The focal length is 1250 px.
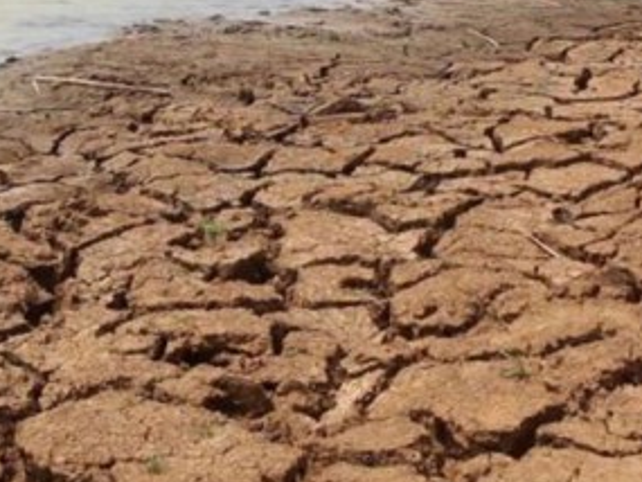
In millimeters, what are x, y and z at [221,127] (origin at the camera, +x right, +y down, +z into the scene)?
(-452, -518, 5689)

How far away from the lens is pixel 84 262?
3.96 m

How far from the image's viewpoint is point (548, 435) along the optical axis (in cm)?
283

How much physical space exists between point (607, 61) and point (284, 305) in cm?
425

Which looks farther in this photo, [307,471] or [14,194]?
[14,194]

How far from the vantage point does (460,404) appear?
9.75 ft

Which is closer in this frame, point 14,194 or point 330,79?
point 14,194

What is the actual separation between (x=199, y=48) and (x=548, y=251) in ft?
14.2

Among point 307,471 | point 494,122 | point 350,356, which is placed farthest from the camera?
point 494,122

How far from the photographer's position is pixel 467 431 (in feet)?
9.39

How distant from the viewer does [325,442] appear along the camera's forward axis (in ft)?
9.32

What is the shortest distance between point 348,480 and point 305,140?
2.87 m

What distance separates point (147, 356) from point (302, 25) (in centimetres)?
598

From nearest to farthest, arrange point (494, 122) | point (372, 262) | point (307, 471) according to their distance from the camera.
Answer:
point (307, 471) → point (372, 262) → point (494, 122)

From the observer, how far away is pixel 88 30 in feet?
28.7

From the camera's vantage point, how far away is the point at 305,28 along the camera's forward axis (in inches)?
347

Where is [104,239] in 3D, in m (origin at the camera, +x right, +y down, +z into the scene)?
(-0.72, 0.00, 4.14)

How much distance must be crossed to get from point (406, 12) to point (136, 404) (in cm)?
713

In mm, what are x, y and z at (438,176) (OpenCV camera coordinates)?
(442, -243, 4792)

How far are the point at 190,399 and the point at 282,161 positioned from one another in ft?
7.07

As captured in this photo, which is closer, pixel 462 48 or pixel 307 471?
pixel 307 471

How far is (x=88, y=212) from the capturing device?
443 cm

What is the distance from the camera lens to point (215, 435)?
2.85 meters
